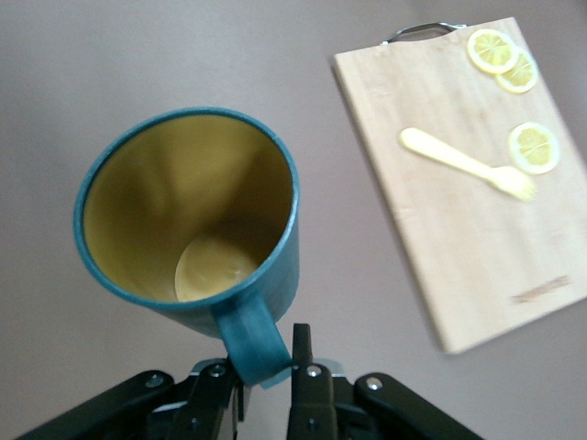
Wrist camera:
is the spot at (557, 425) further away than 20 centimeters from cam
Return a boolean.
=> True
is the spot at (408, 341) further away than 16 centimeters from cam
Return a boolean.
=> True
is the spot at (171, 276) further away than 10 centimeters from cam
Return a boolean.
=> True
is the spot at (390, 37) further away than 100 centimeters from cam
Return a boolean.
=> False
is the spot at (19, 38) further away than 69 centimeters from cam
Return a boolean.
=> False
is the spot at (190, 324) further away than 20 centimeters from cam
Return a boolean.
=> False
